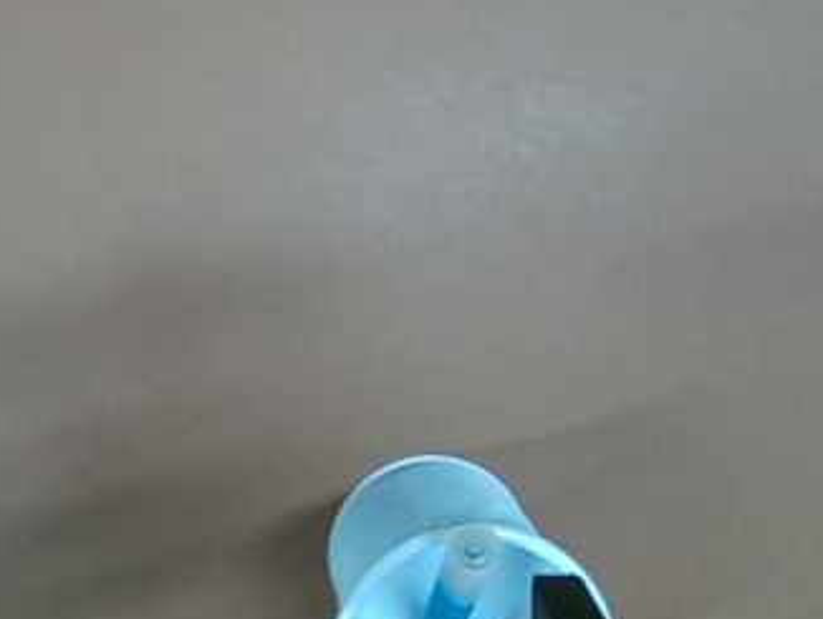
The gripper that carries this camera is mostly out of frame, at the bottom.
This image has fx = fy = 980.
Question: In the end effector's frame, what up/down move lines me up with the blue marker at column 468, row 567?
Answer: down by 58 millimetres

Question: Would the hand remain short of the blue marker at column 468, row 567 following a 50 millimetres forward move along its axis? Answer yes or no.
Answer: yes

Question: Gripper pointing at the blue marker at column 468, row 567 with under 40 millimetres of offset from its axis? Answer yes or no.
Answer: no

